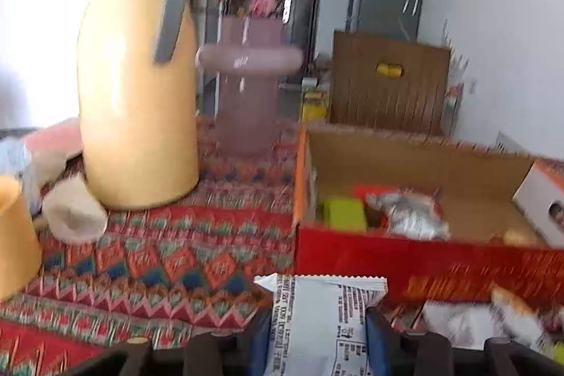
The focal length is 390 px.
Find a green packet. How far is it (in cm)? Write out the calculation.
Pixel: (344, 214)
Edges: (322, 212), (365, 215)
Size in pixels = √((365 − 322)² + (215 − 212)²) = 43 px
True size ≈ 4.5 cm
Depth = focal length × true size ÷ size in pixels = 390 × 4.5 ÷ 43 = 40.8 cm
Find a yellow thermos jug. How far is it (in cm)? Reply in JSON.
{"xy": [139, 85], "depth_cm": 32.6}
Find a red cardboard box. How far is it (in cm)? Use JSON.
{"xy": [453, 265], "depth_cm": 27.8}
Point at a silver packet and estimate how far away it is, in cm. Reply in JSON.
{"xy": [410, 214], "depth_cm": 35.6}
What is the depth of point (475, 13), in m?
1.78
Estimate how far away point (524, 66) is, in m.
1.37
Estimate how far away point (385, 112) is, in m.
1.23
